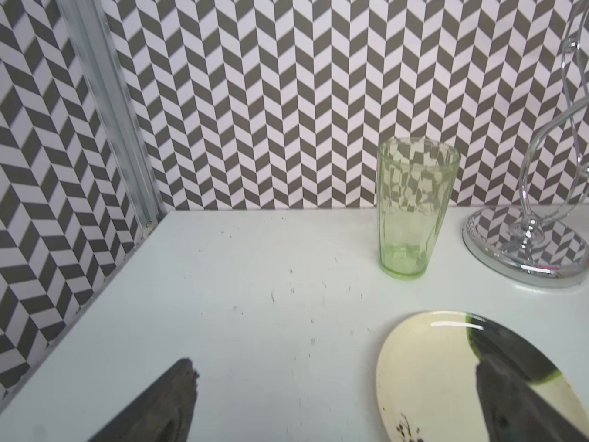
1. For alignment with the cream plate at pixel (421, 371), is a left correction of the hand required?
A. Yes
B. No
B. No
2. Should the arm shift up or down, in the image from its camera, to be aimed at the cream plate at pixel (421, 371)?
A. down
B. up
A. down
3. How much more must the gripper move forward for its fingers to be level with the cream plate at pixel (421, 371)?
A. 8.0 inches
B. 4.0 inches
B. 4.0 inches
